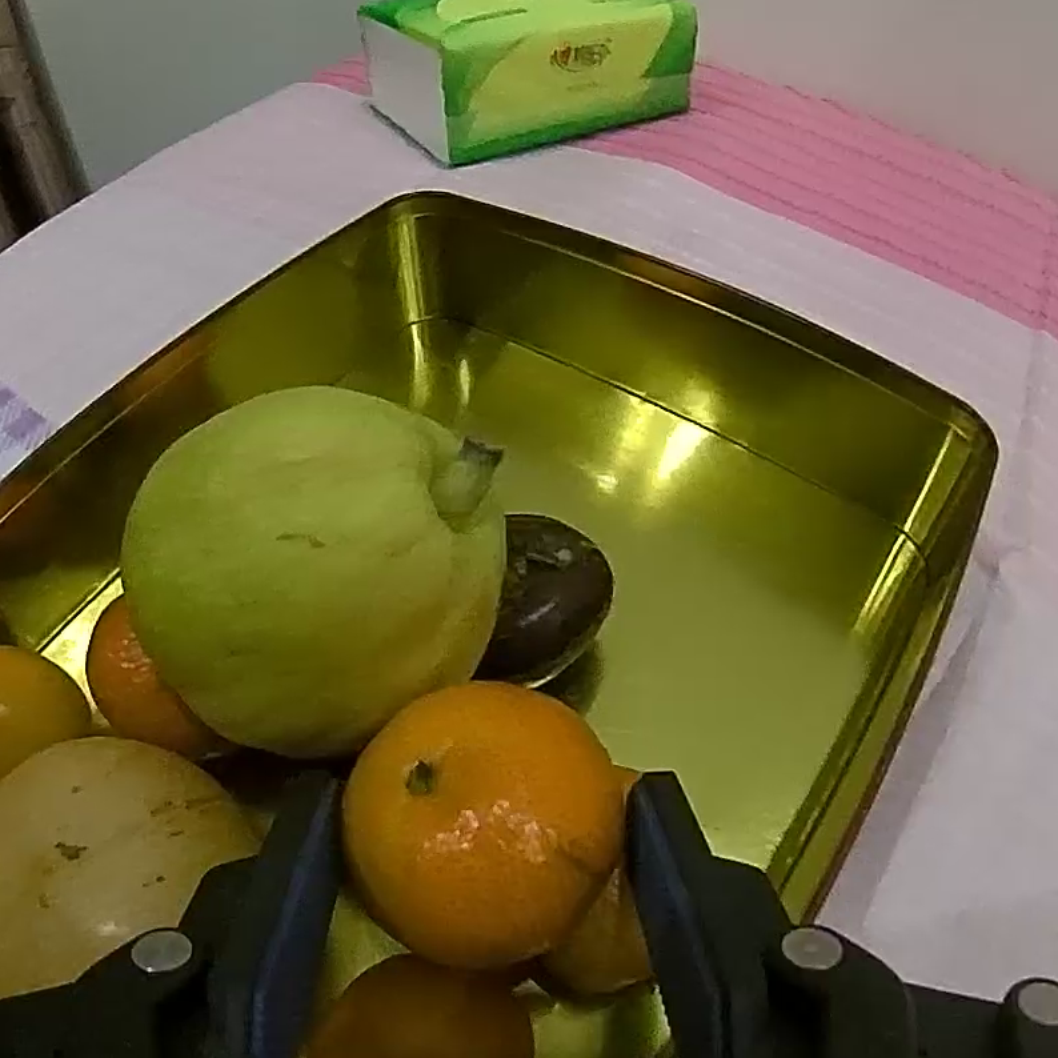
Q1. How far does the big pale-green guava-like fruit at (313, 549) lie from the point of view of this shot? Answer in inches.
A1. about 4.3in

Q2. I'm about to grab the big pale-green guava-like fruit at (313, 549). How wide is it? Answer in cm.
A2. about 6.0cm

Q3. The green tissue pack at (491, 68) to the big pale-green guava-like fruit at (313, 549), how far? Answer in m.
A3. about 0.268m

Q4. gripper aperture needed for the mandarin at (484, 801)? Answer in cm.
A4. about 3.7cm

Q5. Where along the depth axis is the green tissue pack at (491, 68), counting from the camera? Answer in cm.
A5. about 28.3cm

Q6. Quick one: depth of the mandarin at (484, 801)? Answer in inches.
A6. about 4.0in

